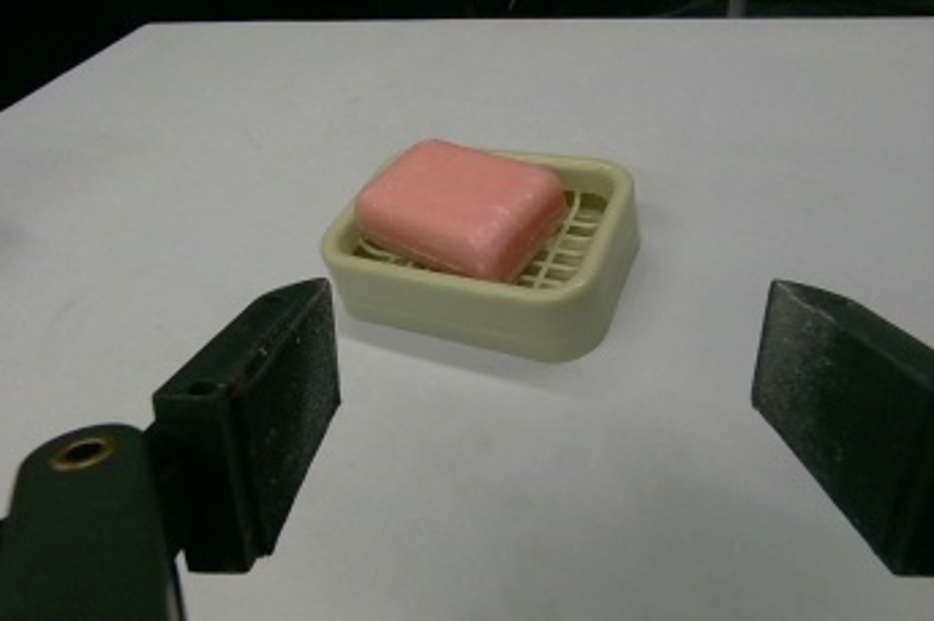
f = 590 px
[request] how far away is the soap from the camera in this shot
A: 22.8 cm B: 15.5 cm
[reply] A: 22.8 cm
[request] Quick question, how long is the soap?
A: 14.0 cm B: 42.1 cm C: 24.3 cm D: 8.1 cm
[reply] D: 8.1 cm
